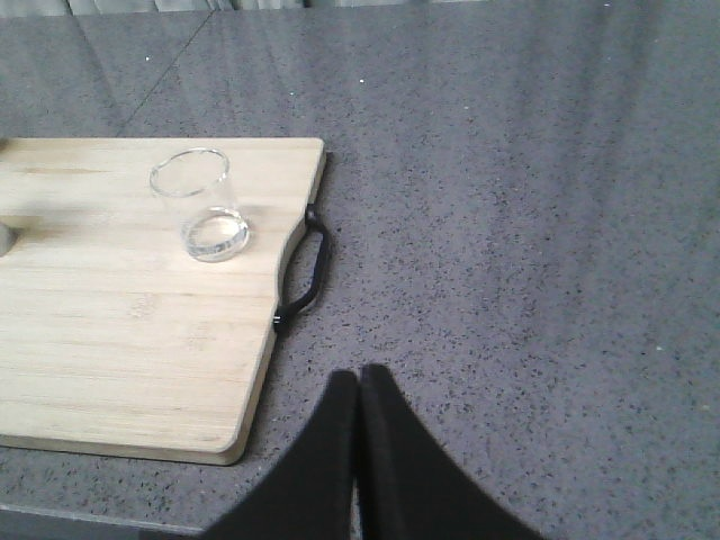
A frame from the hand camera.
(1) Determine whether the point at (x=686, y=419) is positioned farther from the camera than the point at (x=452, y=227). Yes or no?
Solution: no
(2) The point at (x=305, y=487) closer than 0.04 metres to the lens? Yes or no?
Solution: no
(3) How far apart are the point at (x=452, y=227) and the point at (x=686, y=419) in real space, point to point? Use a full sentence.
Solution: The distance of the point at (x=452, y=227) from the point at (x=686, y=419) is about 0.184 metres.
